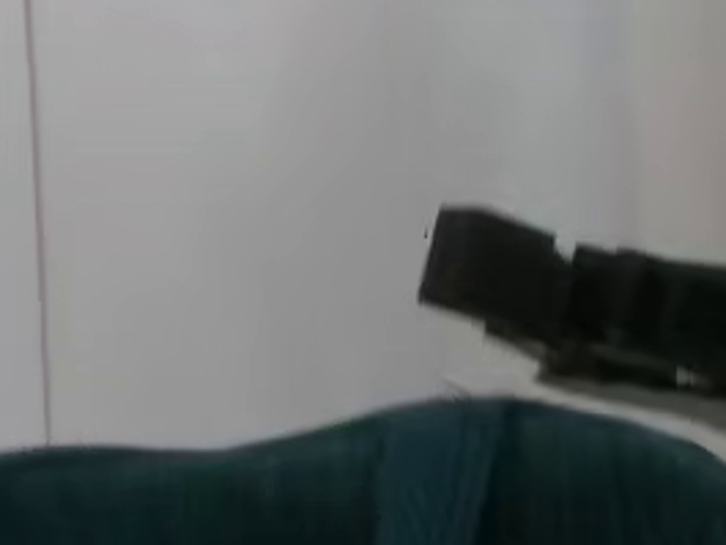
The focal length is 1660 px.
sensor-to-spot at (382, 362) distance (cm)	93
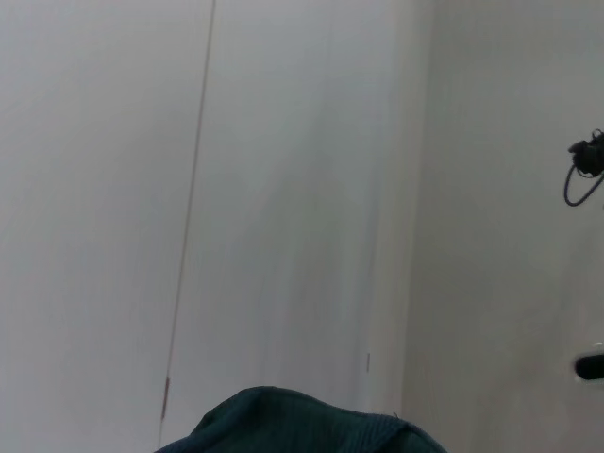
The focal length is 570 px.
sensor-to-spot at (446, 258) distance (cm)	160
